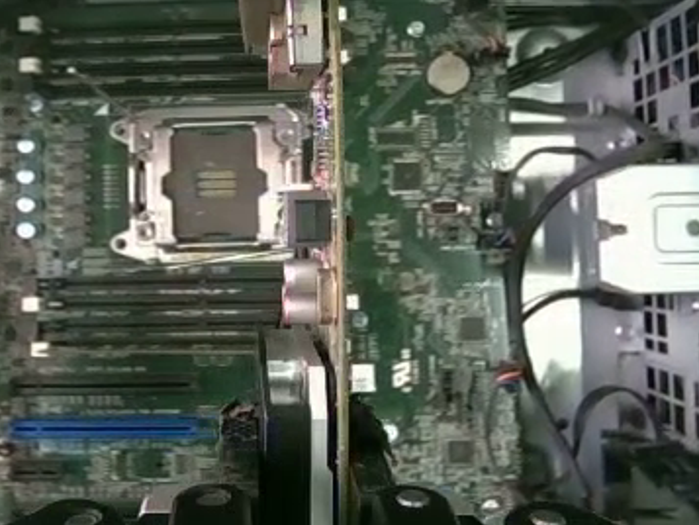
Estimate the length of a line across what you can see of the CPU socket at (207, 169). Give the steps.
True size ≈ 7.4 cm
Edges: (206, 259), (208, 108)
Size in the image = √((208 − 206)² + (259 − 108)²) = 151 px
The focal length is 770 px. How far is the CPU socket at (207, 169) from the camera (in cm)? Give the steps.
Distance from the camera = focal length × true size / size in the image = 770 × 7.4 / 151 = 37.7 cm
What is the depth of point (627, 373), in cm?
37.9
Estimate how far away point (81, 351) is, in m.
0.373
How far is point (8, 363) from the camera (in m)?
0.376
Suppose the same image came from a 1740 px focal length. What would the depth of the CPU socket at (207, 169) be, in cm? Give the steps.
Distance from the camera = focal length × true size / size in the image = 1740 × 7.4 / 151 = 85.3 cm
